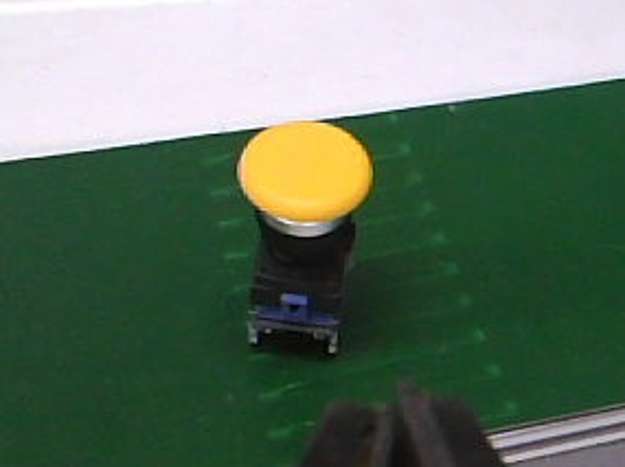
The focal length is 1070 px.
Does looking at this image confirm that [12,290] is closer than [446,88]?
Yes

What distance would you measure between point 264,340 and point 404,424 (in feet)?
0.807

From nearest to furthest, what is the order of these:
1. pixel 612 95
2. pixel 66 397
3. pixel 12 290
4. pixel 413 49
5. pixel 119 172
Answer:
pixel 66 397
pixel 12 290
pixel 119 172
pixel 612 95
pixel 413 49

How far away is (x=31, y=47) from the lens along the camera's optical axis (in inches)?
21.46

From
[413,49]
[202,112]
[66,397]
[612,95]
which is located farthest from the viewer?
[413,49]

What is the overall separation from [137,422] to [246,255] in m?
0.072

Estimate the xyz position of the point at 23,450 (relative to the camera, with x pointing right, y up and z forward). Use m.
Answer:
(-0.086, -0.065, 0.332)

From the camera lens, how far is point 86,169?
1.324ft

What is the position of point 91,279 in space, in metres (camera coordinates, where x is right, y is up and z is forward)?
(-0.075, -0.016, 0.372)

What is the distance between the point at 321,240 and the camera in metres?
0.306

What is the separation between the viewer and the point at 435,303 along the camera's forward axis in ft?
1.211

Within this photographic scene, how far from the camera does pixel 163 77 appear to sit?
53.6cm

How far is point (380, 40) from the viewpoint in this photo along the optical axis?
559mm

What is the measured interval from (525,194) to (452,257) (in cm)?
4.3

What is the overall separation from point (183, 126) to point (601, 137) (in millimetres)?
200

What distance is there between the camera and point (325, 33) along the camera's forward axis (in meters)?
0.561

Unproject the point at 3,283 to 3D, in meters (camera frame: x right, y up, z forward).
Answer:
(-0.103, -0.017, 0.370)

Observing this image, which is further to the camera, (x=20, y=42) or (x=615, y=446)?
(x=20, y=42)

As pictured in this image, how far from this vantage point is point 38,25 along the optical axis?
0.556m

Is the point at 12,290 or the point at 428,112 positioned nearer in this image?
the point at 12,290

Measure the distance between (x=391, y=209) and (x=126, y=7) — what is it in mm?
239

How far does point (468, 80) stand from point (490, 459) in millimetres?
457

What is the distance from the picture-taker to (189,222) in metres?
0.389
